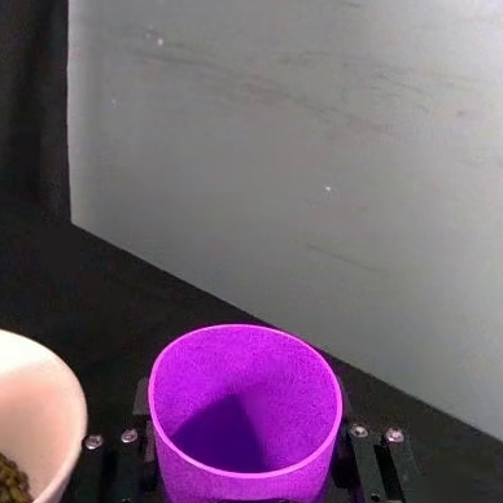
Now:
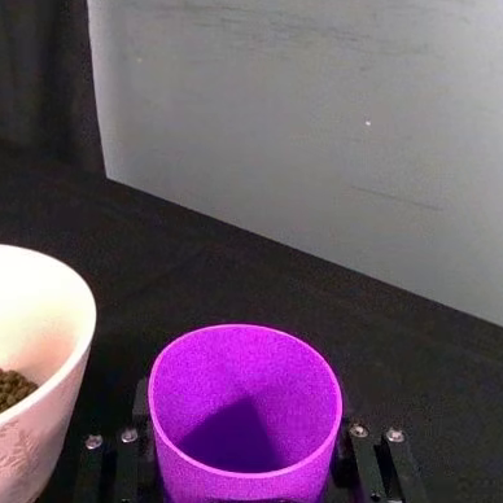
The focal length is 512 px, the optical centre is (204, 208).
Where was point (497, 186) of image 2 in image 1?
[441, 259]
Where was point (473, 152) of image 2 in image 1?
[422, 226]
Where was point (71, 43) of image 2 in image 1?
[49, 79]
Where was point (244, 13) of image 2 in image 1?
[221, 71]
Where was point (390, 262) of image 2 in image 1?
[340, 319]
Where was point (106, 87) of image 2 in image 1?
[79, 121]
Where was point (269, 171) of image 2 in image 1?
[232, 222]
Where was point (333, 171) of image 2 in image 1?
[294, 229]
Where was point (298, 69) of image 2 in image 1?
[268, 130]
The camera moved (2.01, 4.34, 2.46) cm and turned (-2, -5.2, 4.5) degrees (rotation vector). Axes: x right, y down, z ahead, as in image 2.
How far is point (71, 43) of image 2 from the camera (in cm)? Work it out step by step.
Match in image 1: (49, 79)
Lens distortion: small
Without the rotation = (49, 79) rotated by (2, 5.2, -4.5) degrees = (87, 74)
Shift in y = 74 − 43 = 31 px
Pixels from centre = 74 − 208 = -134 px
Depth = (focal length × move down − pixels from centre × move ahead) / shift = (512 × 4.34 − (-134) × 2.46) / 31 = (2222.08 − (-329.64)) / 31 = 2551.72 / 31 = 82.3 cm
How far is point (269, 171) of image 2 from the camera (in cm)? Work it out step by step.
Match in image 1: (232, 222)
Lens distortion: small
Without the rotation = (232, 222) rotated by (2, 5.2, -4.5) degrees = (279, 200)
Shift in y = 200 − 171 = 29 px
Pixels from centre = 200 − 208 = -8 px
Depth = (focal length × move down − pixels from centre × move ahead) / shift = (512 × 4.34 − (-8) × 2.46) / 29 = (2222.08 − (-19.68)) / 29 = 2241.76 / 29 = 77.3 cm
